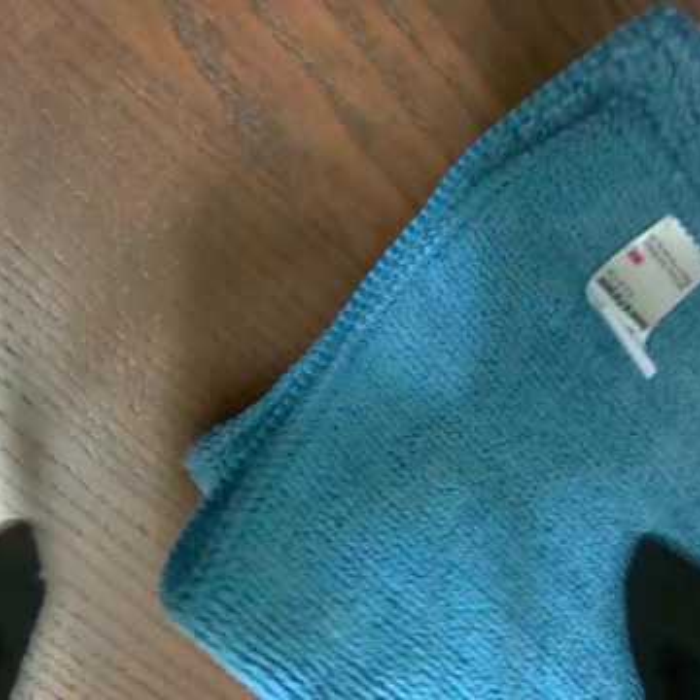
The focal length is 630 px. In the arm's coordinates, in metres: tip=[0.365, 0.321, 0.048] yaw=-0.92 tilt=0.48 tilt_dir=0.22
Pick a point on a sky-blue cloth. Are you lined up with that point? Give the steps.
Sky-blue cloth: pixel (448, 473)
Spot straight below the gripper: (287, 508)
Offset right in the picture ≈ 0.037 m
Offset up in the picture ≈ 0.007 m
Picture right, in the arm's axes = (cos(yaw), sin(yaw)) = (cos(-0.92), sin(-0.92)) = (0.606, -0.796)
Picture up, in the arm's axes = (-sin(yaw), cos(yaw)) = (0.796, 0.606)
Move = offset right · picture right + offset up · picture up = 0.037 · (0.606, -0.796) + 0.007 · (0.796, 0.606) = (0.028, -0.025) m
New position = tip + move = (0.365, 0.321) + (0.028, -0.025) = (0.393, 0.296) m
Length of the move = √(0.028² + (-0.025)²) = 0.038 m
Lined up (within 0.02 m)? 0.038 ≥ 0.02, so no
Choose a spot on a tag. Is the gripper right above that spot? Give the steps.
Tag: pixel (652, 273)
Spot straight below the gripper: (287, 508)
Offset right in the picture ≈ 0.090 m
Offset up in the picture ≈ 0.054 m
Picture right, in the arm's axes = (cos(yaw), sin(yaw)) = (cos(-0.92), sin(-0.92)) = (0.606, -0.796)
Picture up, in the arm's axes = (-sin(yaw), cos(yaw)) = (0.796, 0.606)
Move = offset right · picture right + offset up · picture up = 0.090 · (0.606, -0.796) + 0.054 · (0.796, 0.606) = (0.098, -0.039) m
New position = tip + move = (0.365, 0.321) + (0.098, -0.039) = (0.463, 0.282) m
Length of the move = √(0.098² + (-0.039)²) = 0.105 m
Lined up (within 0.02 m)? 0.105 ≥ 0.02, so no
